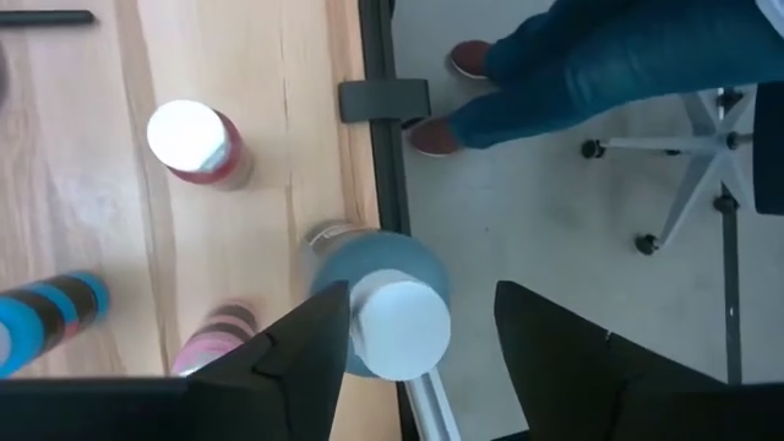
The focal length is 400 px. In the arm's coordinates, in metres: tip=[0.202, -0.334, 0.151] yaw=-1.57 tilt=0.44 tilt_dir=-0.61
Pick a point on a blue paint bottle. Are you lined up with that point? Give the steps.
Blue paint bottle: pixel (393, 271)
Spot straight below the gripper: (431, 293)
Error right in the picture ~ -0.007 m
Error up in the picture ~ 0.005 m
Picture right, in the arm's axes = (cos(yaw), sin(yaw)) = (cos(-1.57), sin(-1.57)) = (0.001, -1.000)
Picture up, in the arm's axes = (-sin(yaw), cos(yaw)) = (1.000, 0.001)
Move = error right * picture right + error up * picture up = -0.007 * (0.001, -1.000) + 0.005 * (1.000, 0.001) = (0.005, 0.007) m
Goal = tip + move = (0.202, -0.334) + (0.005, 0.007) = (0.207, -0.327) m
Distance to move = sqrt(0.005**2 + 0.007**2) = 0.009 m
Lined up (within 0.02 m)? 0.009 < 0.02, so yes
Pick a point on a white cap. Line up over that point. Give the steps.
White cap: pixel (401, 322)
Spot straight below the gripper: (431, 293)
Error right in the picture ~ -0.009 m
Error up in the picture ~ -0.007 m
Picture right, in the arm's axes = (cos(yaw), sin(yaw)) = (cos(-1.57), sin(-1.57)) = (0.001, -1.000)
Picture up, in the arm's axes = (-sin(yaw), cos(yaw)) = (1.000, 0.001)
Move = error right * picture right + error up * picture up = -0.009 * (0.001, -1.000) + (-0.007) * (1.000, 0.001) = (-0.007, 0.009) m
Goal = tip + move = (0.202, -0.334) + (-0.007, 0.009) = (0.195, -0.325) m
Distance to move = sqrt((-0.007)**2 + 0.009**2) = 0.011 m
Lined up before moving (within 0.02 m)? 0.011 < 0.02, so yes
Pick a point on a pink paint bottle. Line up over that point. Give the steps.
Pink paint bottle: pixel (194, 140)
Spot straight below the gripper: (431, 293)
Error right in the picture ~ -0.072 m
Error up in the picture ~ 0.051 m
Picture right, in the arm's axes = (cos(yaw), sin(yaw)) = (cos(-1.57), sin(-1.57)) = (0.001, -1.000)
Picture up, in the arm's axes = (-sin(yaw), cos(yaw)) = (1.000, 0.001)
Move = error right * picture right + error up * picture up = -0.072 * (0.001, -1.000) + 0.051 * (1.000, 0.001) = (0.051, 0.072) m
Goal = tip + move = (0.202, -0.334) + (0.051, 0.072) = (0.253, -0.262) m
Distance to move = sqrt(0.051**2 + 0.072**2) = 0.088 m
Lined up before moving (within 0.02 m)? 0.088 >= 0.02, so no
